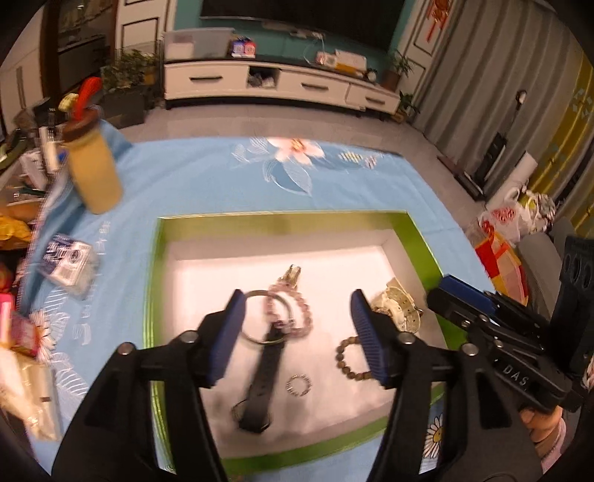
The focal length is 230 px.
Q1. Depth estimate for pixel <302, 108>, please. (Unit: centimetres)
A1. 171cm

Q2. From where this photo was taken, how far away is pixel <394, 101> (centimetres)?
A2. 178cm

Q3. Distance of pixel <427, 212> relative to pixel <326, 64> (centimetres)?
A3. 182cm

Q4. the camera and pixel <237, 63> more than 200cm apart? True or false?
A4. false

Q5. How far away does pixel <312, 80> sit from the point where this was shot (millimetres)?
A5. 1468mm

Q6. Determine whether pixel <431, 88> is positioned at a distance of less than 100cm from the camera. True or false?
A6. false

